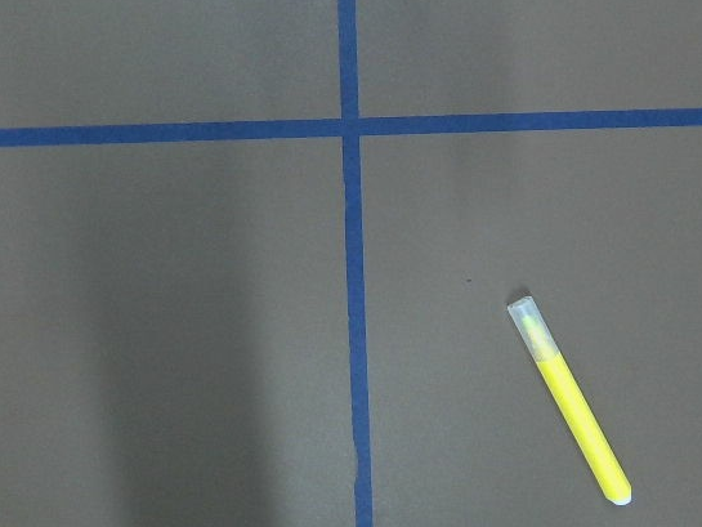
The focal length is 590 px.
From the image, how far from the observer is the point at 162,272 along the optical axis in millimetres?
340

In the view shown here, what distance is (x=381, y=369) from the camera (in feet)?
1.13

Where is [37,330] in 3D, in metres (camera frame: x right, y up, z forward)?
(-0.177, -0.038, 0.341)

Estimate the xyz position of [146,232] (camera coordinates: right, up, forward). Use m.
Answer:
(-0.115, 0.017, 0.338)

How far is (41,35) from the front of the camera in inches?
12.98

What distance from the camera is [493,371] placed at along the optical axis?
1.135 feet

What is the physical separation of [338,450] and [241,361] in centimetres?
7.6

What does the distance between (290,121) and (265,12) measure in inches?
2.42

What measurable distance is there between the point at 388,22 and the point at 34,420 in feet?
0.99

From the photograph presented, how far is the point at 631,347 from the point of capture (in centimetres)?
34.6

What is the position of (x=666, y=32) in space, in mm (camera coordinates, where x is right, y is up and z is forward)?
(181, 133, 334)

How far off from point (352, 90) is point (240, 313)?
142mm

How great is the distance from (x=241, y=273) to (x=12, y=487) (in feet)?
0.59

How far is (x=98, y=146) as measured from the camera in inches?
13.17

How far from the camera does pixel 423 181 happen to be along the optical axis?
0.34 meters

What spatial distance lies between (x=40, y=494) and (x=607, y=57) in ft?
1.35

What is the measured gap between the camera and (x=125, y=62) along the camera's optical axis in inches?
13.05

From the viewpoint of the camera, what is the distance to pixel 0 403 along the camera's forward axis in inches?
13.51
